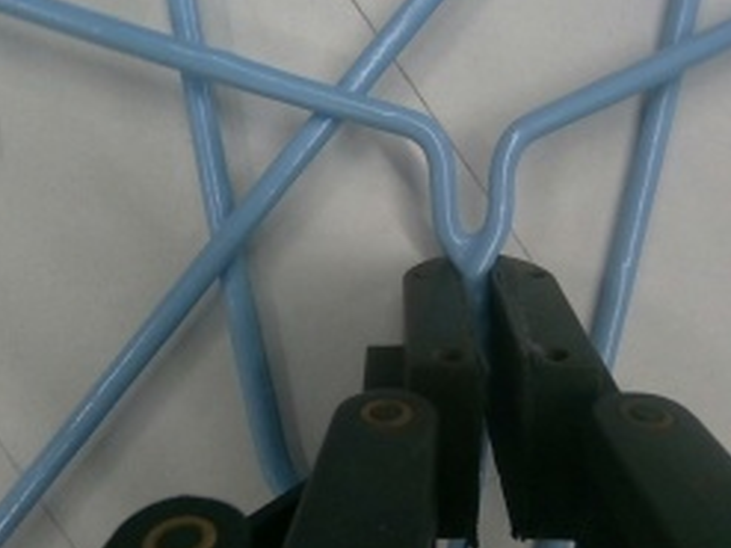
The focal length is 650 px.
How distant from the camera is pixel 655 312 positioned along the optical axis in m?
0.108

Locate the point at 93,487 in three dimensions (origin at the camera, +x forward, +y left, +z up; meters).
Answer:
(0.111, 0.045, -0.036)

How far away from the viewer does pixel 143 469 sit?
0.362 feet

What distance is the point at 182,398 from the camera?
0.362 ft

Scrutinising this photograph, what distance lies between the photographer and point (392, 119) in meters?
0.088

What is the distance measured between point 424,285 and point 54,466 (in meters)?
0.068

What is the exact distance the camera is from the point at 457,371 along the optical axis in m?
0.071

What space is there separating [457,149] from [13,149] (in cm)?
7.4

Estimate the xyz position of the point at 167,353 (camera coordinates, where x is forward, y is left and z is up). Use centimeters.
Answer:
(11.1, 3.3, -1.3)

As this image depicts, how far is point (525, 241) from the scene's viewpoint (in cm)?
10.9

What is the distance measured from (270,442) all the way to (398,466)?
51 mm

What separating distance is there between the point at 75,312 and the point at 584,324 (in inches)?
3.40

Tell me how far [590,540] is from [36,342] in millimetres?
92

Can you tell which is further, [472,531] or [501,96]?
[501,96]

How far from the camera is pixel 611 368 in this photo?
108mm

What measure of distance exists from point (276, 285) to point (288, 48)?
0.040 metres

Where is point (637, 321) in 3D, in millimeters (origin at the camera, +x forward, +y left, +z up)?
(108, -47, -8)

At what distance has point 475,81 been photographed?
0.358ft

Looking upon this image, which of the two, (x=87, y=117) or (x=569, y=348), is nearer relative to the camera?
(x=569, y=348)

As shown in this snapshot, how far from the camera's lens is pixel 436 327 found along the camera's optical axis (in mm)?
78
